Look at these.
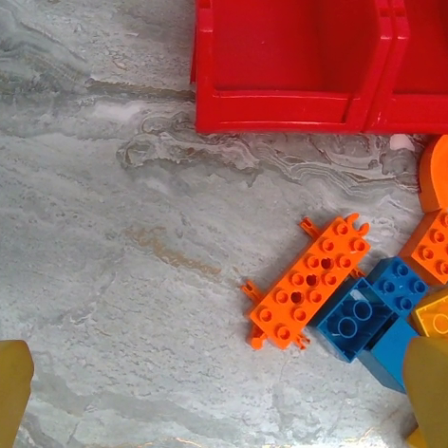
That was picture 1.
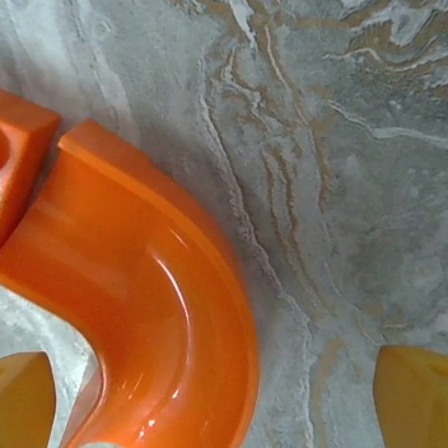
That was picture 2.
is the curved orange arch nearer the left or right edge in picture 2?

left

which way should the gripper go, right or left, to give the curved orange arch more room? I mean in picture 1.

left

